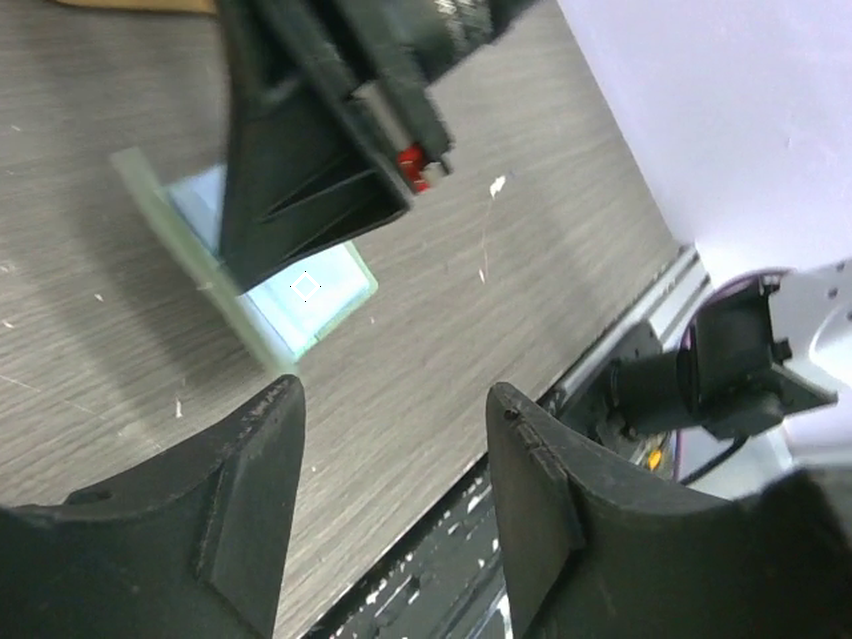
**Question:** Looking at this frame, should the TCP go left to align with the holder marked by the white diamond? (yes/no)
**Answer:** Yes.

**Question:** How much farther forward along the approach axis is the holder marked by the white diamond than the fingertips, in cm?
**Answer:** 12.1cm from the fingertips.

